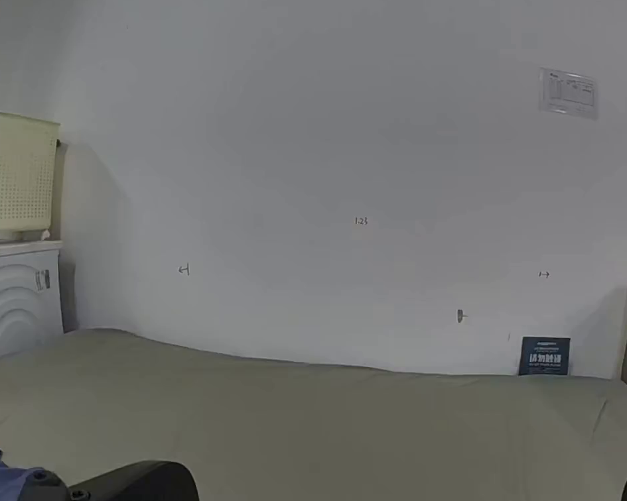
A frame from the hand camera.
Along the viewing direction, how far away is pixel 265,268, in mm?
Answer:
1277 mm.
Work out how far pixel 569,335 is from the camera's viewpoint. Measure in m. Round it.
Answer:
1.02 m.
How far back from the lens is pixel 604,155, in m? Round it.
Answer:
0.97 m.
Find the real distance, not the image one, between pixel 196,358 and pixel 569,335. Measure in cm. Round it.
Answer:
125 cm.
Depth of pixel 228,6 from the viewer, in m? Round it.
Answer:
1.31 m.
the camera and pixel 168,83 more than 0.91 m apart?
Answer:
Yes.
